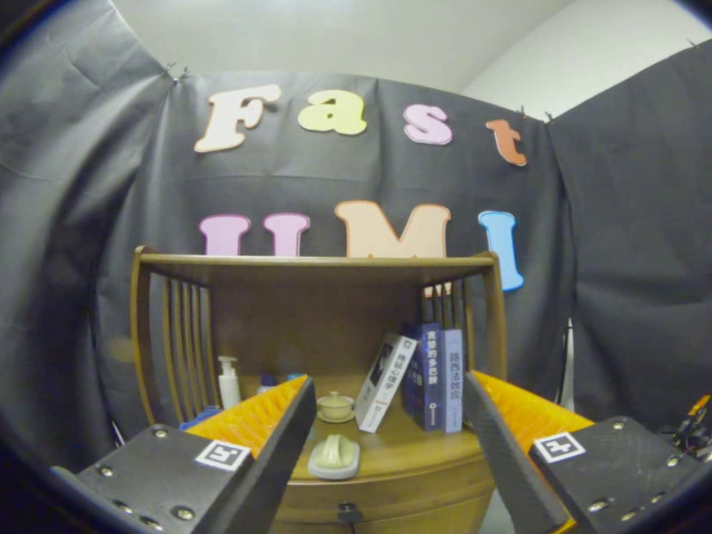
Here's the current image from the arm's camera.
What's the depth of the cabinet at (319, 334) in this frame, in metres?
0.708
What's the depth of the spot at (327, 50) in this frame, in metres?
1.616
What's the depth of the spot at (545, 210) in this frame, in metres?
0.996
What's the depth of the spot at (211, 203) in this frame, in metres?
0.778
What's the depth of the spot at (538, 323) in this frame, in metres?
0.865
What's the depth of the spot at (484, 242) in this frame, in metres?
0.902
